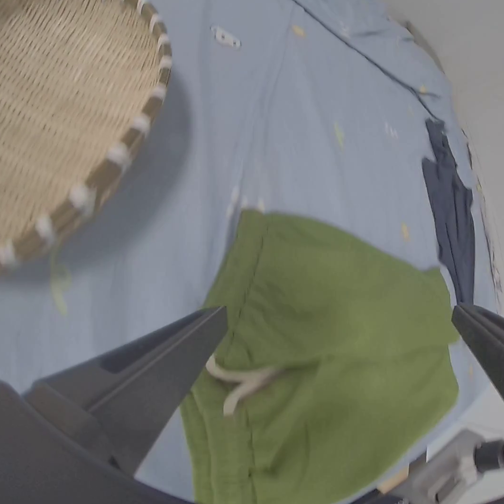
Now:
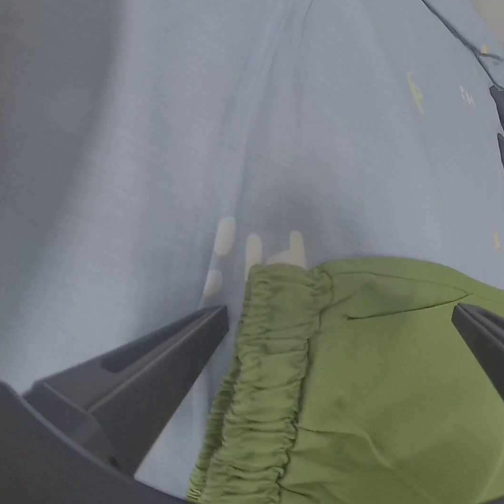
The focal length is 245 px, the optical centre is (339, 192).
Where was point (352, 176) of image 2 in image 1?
[289, 179]
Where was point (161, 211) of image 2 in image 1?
[210, 184]
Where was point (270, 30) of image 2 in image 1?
[251, 106]
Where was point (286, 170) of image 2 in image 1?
[257, 174]
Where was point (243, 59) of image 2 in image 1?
[239, 123]
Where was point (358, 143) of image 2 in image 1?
[294, 164]
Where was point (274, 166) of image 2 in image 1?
[252, 172]
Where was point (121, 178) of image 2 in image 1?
[195, 171]
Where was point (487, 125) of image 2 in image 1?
[409, 151]
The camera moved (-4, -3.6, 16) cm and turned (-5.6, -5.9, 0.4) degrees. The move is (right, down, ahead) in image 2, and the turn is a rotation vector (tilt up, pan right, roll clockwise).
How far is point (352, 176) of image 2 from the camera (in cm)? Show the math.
Match in image 1: (289, 179)
Lens distortion: small
Corrected for the turn = (289, 179) rotated by (5.6, 5.9, -0.4) degrees = (314, 155)
Parallax in x = 314 − 352 = -38 px
Pixels from centre = 314 − 339 = -25 px
Depth = (focal length × move right − pixels from centre × move ahead) / parallax = (245 × (-4) − (-25) × 16) / (-38) = (-980 − (-400)) / (-38) = -580 / (-38) = 15.3 cm
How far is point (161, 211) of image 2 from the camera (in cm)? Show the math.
Match in image 1: (210, 184)
Lens distortion: too large to triangulate
Estimated depth ≈ 7.8 cm
